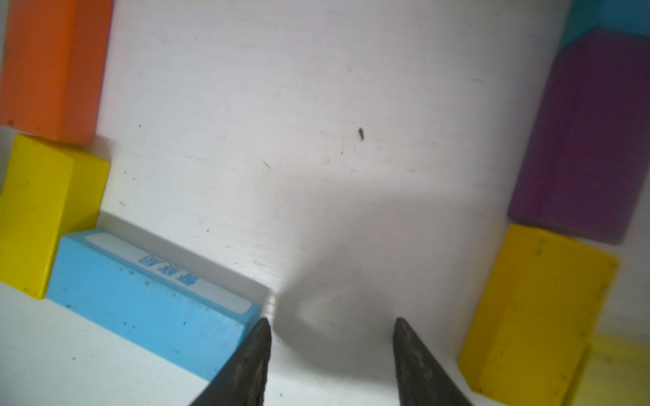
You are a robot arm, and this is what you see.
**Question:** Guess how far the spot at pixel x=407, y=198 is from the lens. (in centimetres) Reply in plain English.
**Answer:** Depth: 9.1 cm.

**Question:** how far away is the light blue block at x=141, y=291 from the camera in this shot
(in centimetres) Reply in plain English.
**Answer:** 9.2 cm, roughly.

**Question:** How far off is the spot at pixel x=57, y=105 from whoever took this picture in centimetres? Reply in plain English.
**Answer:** It's 9.0 cm away.

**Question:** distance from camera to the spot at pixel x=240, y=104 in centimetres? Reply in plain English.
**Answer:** Estimated at 9.3 cm.

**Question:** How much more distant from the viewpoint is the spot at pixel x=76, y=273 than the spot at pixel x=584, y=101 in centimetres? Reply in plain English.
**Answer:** Depth difference is 2.2 cm.

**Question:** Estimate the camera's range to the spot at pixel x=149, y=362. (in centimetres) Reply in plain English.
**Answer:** Estimated at 10.9 cm.

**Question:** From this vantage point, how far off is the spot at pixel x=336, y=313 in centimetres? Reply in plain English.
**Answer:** 9.8 cm from the camera.

